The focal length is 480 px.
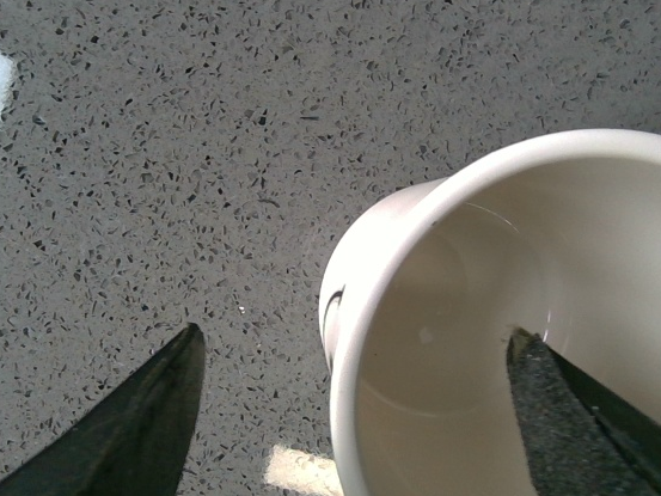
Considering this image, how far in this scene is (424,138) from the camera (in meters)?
0.163

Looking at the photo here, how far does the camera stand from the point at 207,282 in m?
0.159

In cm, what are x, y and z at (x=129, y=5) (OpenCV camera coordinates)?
(-6.6, -8.0, 15.2)

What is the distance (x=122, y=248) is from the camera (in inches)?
6.14

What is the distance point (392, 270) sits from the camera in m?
0.076

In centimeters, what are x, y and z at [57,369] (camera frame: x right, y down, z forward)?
(-9.2, 4.1, 15.6)

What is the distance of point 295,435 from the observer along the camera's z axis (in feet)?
0.539

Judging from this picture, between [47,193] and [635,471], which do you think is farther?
[47,193]

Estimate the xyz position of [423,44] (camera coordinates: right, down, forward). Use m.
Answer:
(0.031, -0.069, 0.161)

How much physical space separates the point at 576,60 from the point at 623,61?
1.7 cm

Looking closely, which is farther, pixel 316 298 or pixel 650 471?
pixel 316 298

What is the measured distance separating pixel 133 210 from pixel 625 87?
0.174 meters

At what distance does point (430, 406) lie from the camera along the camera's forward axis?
0.166 m

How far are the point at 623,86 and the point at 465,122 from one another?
0.058 metres

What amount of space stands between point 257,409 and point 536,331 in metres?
0.100

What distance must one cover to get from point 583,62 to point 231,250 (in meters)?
0.138

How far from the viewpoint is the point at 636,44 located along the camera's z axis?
0.552 ft

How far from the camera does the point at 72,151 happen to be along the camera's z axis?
0.153 m

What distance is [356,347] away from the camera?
7.6 centimetres

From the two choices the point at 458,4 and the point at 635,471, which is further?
the point at 458,4
